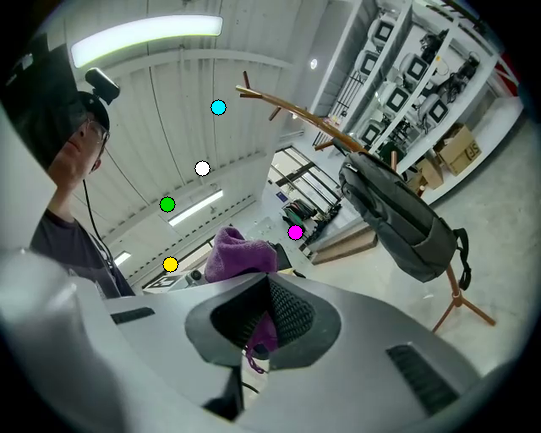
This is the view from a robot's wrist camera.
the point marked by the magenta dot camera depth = 4.32 m
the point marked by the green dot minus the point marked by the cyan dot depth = 0.46 m
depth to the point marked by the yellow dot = 3.20 m
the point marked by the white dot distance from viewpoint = 2.16 m
